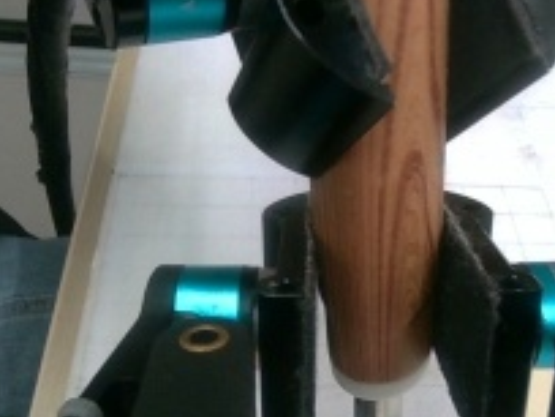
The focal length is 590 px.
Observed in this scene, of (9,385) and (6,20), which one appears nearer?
(9,385)

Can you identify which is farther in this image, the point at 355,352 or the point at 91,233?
the point at 91,233

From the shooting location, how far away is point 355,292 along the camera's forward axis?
88 mm

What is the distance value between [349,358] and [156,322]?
3.3 centimetres

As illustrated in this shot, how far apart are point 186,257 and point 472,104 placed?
0.753 ft

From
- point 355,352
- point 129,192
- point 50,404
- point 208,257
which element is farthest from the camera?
point 129,192

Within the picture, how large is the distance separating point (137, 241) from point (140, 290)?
29mm

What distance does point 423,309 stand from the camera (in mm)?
91

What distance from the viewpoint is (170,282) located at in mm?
81

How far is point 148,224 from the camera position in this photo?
0.304 meters

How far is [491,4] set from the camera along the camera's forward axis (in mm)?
73

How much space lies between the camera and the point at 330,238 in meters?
0.087

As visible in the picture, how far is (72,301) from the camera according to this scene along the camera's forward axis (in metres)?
0.275

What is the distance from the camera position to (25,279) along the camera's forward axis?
1.166ft

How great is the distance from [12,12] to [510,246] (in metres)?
1.460

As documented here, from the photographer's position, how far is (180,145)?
0.341 m

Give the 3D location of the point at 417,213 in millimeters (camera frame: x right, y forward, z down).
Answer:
(20, 83, 1)

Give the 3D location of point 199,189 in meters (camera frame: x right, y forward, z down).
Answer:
(-0.041, 0.320, -0.010)

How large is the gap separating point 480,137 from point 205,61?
18.2cm

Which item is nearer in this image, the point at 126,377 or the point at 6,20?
the point at 126,377

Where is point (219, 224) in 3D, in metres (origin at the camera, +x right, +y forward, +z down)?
(-0.030, 0.306, 0.009)

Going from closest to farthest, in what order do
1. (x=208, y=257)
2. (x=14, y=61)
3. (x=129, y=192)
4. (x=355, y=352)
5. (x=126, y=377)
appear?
(x=126, y=377)
(x=355, y=352)
(x=208, y=257)
(x=129, y=192)
(x=14, y=61)

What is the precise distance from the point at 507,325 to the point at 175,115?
1.001 feet
